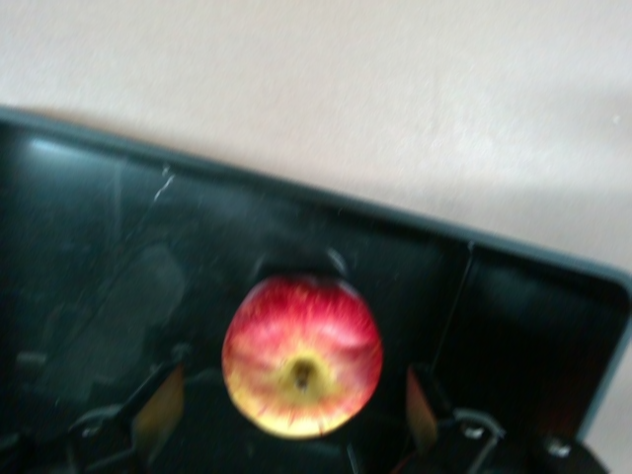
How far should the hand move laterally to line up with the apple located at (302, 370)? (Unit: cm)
Looks like 0.3cm to the right.

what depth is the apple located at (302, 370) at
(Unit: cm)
Roughly 16.5cm from the viewpoint.

